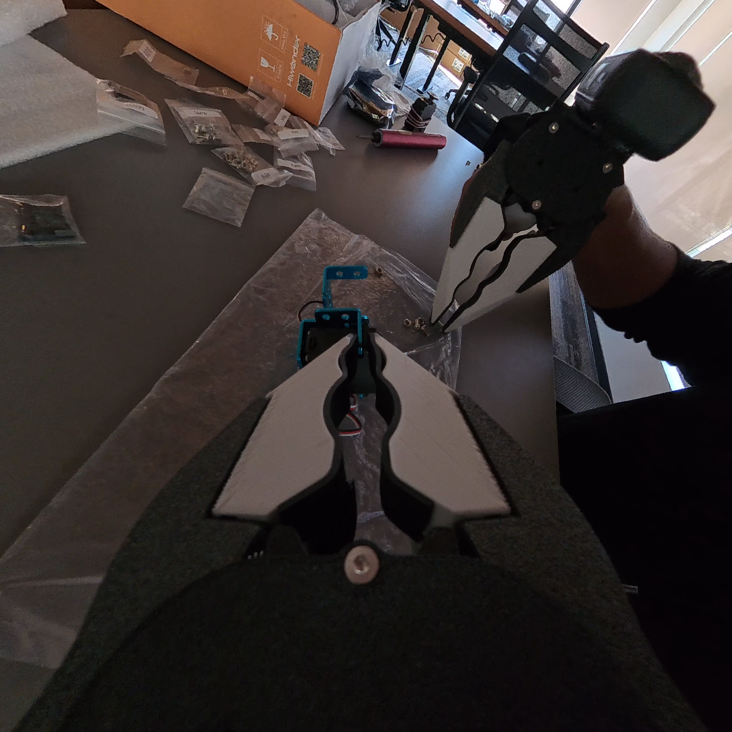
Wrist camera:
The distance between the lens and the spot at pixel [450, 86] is 386.1 centimetres.
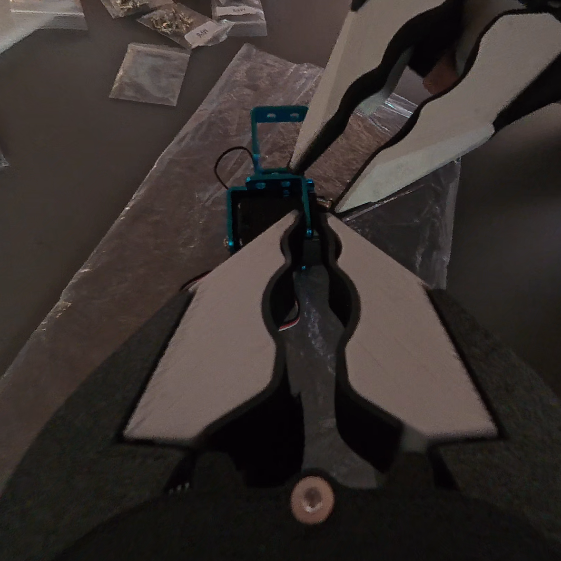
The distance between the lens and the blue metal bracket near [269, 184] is 15.3 centimetres.
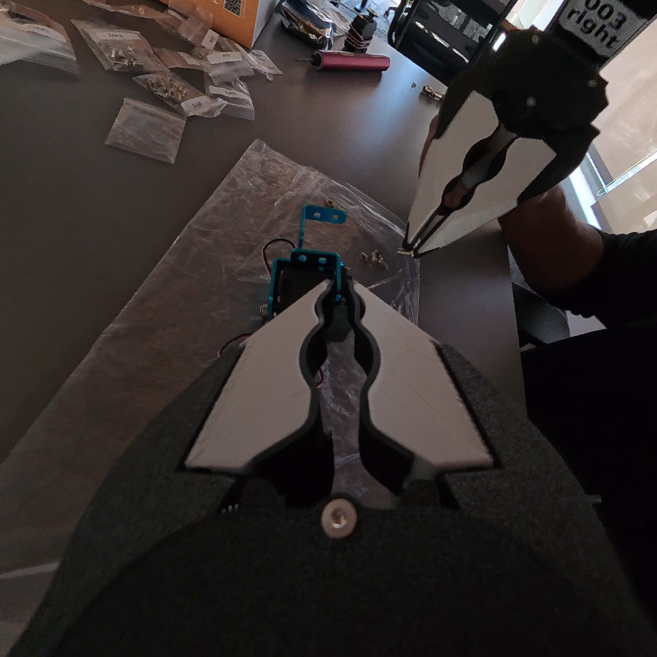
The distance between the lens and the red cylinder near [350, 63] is 40.0 centimetres.
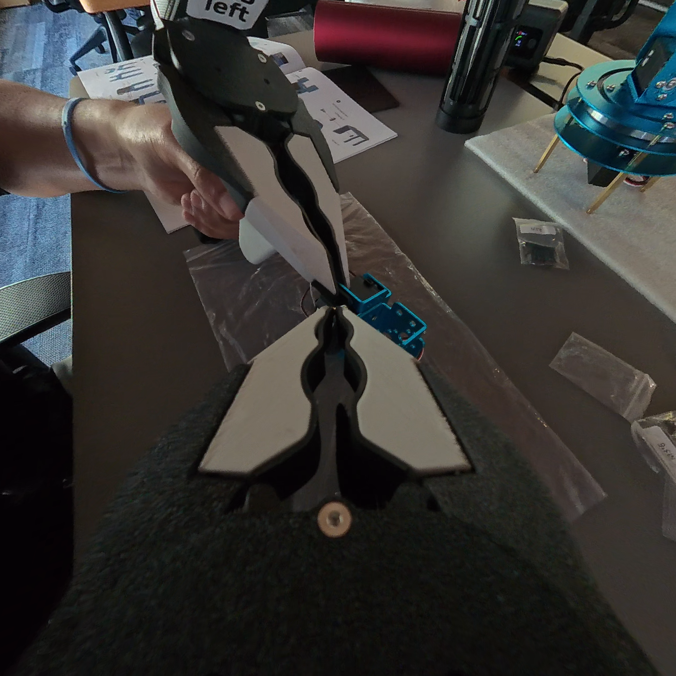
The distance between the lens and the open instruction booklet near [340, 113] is 36.4 centimetres.
